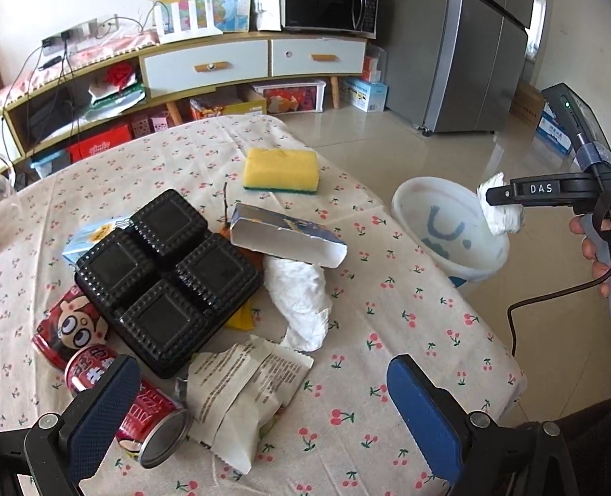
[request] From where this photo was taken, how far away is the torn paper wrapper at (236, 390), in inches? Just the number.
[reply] 6.8
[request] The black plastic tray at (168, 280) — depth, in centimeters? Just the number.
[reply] 18.8
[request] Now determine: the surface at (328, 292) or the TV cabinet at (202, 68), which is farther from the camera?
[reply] TV cabinet at (202, 68)
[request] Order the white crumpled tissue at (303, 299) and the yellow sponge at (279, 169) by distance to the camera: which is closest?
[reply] white crumpled tissue
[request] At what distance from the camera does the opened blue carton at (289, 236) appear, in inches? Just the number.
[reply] 8.8
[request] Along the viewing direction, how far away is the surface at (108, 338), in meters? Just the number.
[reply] 0.188
